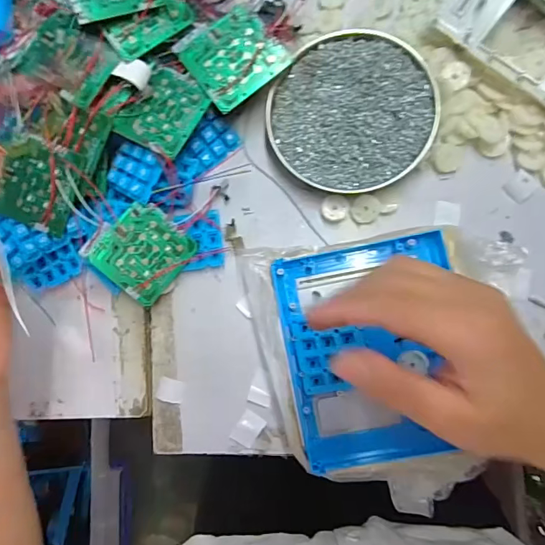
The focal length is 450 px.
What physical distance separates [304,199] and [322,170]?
0.095 feet

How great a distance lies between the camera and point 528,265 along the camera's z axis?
394 millimetres

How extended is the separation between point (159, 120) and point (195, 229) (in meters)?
0.095

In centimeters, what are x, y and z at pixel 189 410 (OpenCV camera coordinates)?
(-7.6, 12.4, 38.8)

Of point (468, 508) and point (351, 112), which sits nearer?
point (351, 112)

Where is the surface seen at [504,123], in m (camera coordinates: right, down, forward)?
(0.187, -0.120, 0.398)

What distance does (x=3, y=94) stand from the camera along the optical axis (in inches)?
14.20

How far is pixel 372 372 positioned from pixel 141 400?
0.782 ft

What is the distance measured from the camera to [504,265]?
38.0cm

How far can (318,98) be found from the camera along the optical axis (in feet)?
1.335

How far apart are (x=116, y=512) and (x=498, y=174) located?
27.41 inches

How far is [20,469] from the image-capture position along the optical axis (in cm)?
27.1

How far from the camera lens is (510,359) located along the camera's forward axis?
20.3 cm

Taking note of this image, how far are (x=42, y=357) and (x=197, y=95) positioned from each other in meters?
0.271

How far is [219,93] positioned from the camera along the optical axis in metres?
0.379

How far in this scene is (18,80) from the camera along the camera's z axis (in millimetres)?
354

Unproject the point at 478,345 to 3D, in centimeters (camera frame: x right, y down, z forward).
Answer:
(8.7, 3.3, 20.2)

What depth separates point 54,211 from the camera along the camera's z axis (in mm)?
368

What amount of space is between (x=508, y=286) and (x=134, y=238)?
1.024 ft
